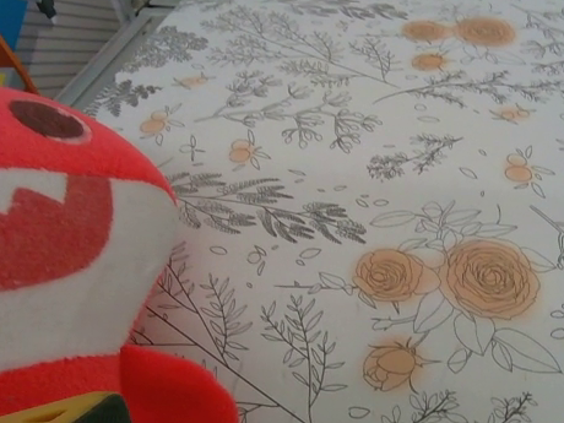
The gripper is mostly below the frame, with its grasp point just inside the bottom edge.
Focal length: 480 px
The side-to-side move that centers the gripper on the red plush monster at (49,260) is 7.9 centimeters to the left.
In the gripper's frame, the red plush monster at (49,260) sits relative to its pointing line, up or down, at 1.4 centimeters up.
